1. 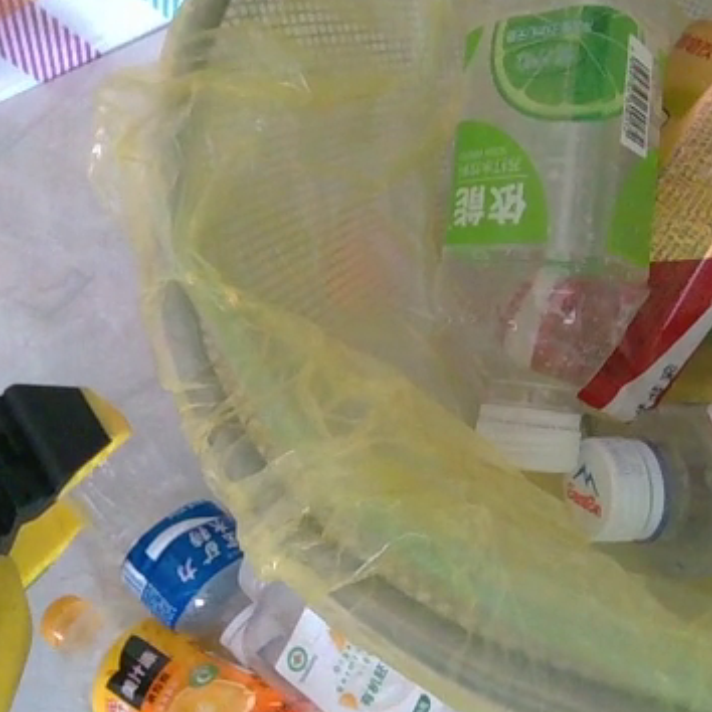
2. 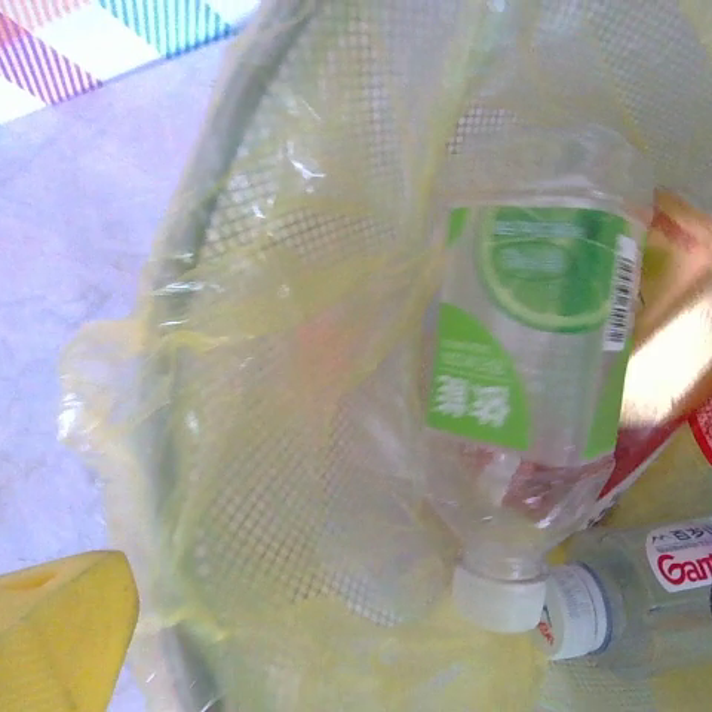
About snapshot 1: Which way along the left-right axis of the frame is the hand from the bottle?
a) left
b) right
a
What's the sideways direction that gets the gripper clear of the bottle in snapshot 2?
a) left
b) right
a
